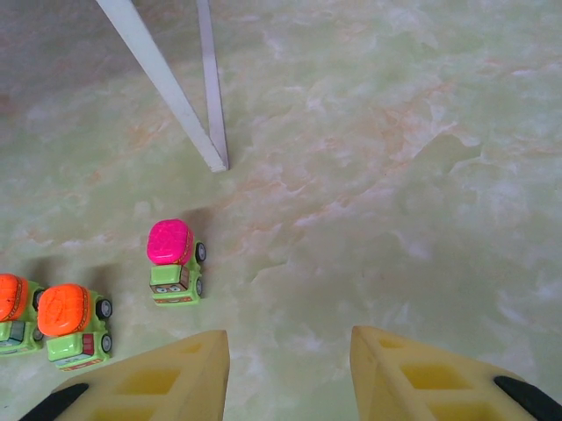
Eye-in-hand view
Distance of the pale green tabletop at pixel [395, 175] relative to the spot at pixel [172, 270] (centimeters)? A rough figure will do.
roughly 16cm
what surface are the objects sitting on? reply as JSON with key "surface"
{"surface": "pale green marble-patterned surface with pinkish veins"}
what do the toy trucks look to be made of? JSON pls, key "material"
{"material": "plastic"}
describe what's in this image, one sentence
Three small green toy trucks, two with orange drums and one with a pink drum, sit at the left on a marbled surface near a white angled frame, with two yellowish gripper fingers at the bottom edge.
